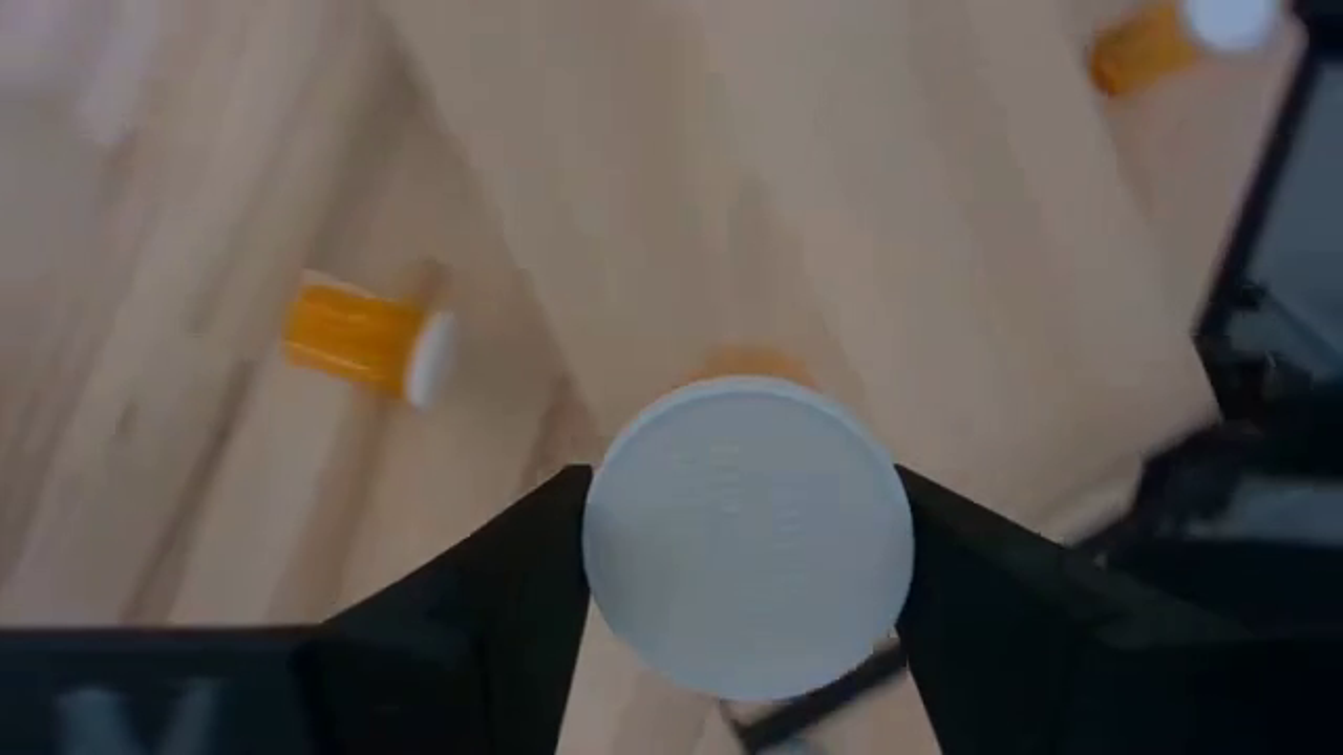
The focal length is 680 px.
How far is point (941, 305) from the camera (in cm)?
22.1
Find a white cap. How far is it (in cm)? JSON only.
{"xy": [748, 531], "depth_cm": 8.8}
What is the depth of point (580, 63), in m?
0.201
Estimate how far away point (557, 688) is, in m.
0.084
